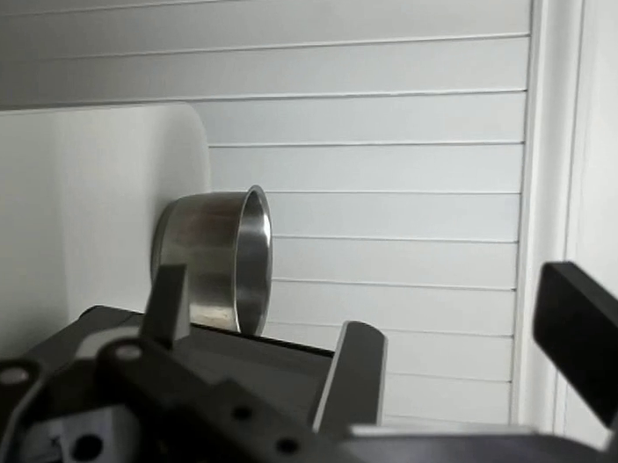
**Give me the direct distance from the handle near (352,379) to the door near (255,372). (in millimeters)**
It's about 82 millimeters.

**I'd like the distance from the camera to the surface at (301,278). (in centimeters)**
118.2 centimeters, roughly.

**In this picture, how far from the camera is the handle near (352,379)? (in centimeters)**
29.4 centimeters from the camera.

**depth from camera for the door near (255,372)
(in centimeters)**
Depth: 35.8 centimeters.

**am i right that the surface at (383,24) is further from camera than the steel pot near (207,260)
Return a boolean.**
True

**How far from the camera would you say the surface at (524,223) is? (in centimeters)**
Somewhere near 109.3 centimeters.

